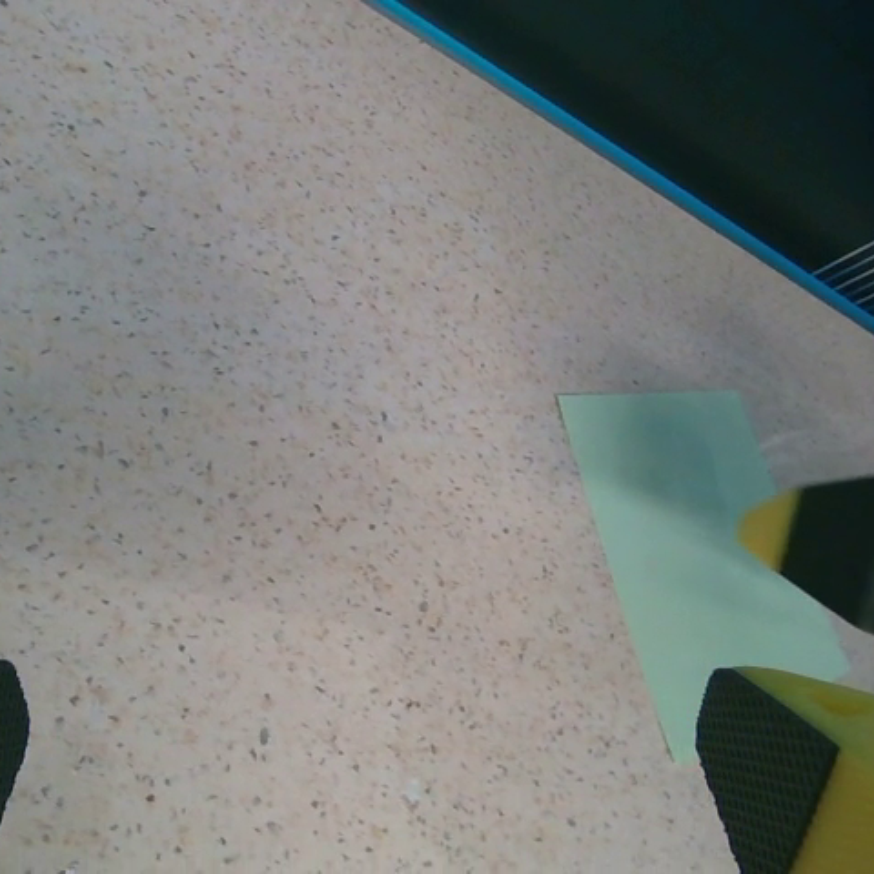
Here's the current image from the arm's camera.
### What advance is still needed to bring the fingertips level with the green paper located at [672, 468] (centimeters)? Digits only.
30.0

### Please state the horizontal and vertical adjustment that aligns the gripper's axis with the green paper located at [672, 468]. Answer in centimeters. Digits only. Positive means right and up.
18.3, -13.4

